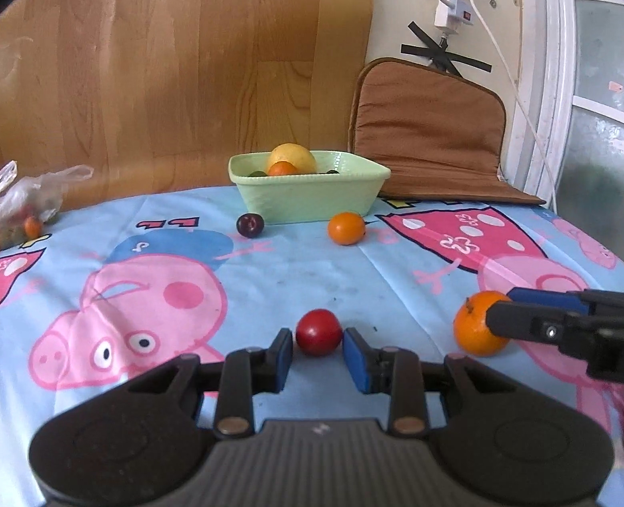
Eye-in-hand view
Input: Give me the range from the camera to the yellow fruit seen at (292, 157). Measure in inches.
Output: 14.0 in
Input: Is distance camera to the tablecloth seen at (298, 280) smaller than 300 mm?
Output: yes
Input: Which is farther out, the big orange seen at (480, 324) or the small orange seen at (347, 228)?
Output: the small orange
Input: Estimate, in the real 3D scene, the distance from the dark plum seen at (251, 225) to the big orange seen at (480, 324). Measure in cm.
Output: 20.7 cm
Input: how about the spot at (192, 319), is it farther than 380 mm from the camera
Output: no
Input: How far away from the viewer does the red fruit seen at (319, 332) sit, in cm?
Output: 14.9 cm
